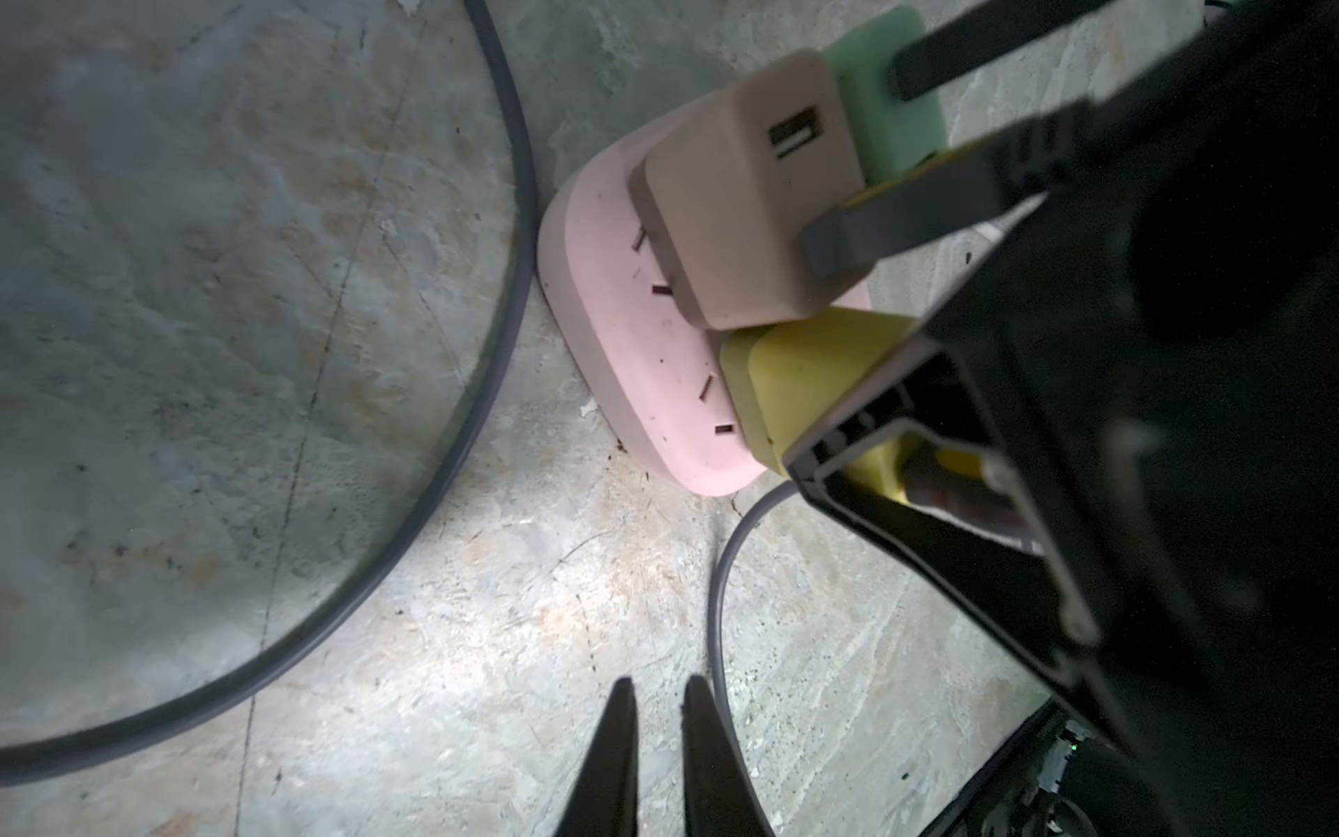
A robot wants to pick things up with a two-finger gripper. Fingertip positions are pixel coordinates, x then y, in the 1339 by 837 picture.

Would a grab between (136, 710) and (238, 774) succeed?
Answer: No

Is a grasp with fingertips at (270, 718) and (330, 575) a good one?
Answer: No

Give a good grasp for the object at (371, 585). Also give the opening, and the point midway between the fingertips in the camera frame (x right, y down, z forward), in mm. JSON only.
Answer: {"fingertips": [[279, 589], [363, 657]], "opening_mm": 27, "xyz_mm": [-86, 47, 120]}

